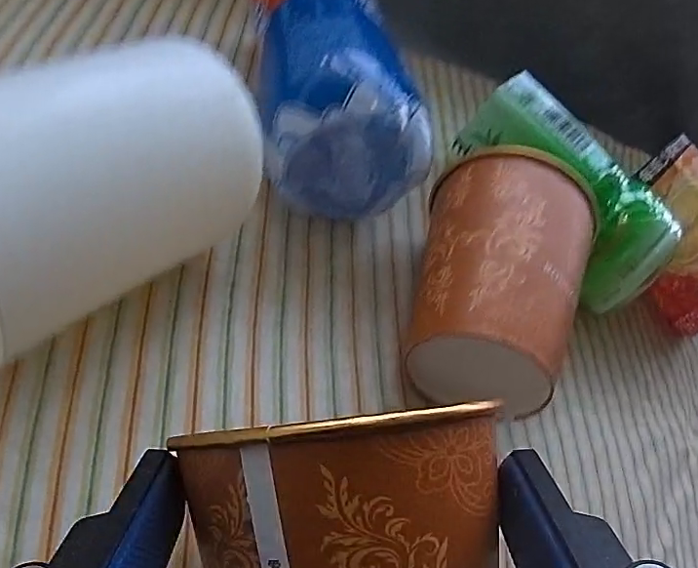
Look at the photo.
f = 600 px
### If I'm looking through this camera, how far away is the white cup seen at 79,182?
Close to 12.6 centimetres.

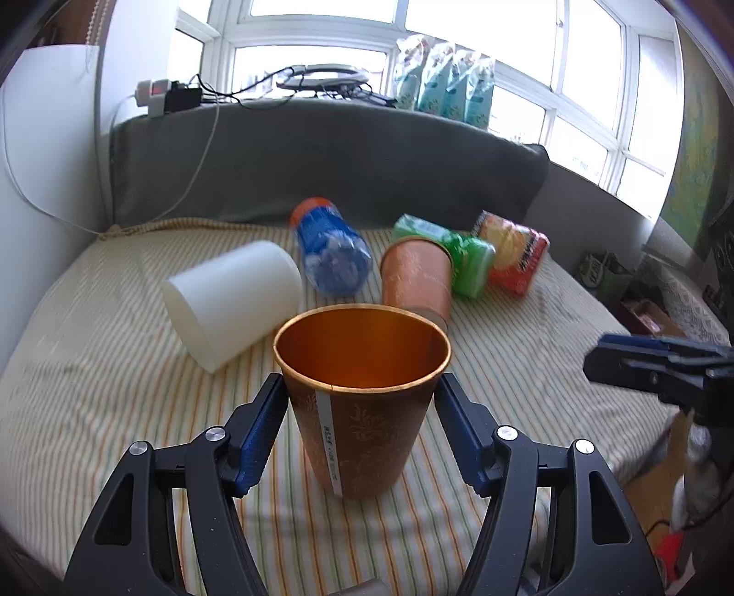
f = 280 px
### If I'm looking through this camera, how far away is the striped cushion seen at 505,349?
Close to 23.9 centimetres.

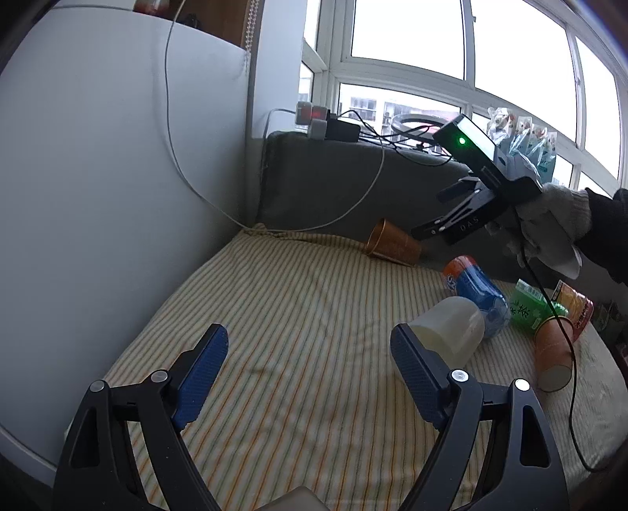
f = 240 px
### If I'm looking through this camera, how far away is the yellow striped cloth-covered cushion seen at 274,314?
Close to 27.5 centimetres.

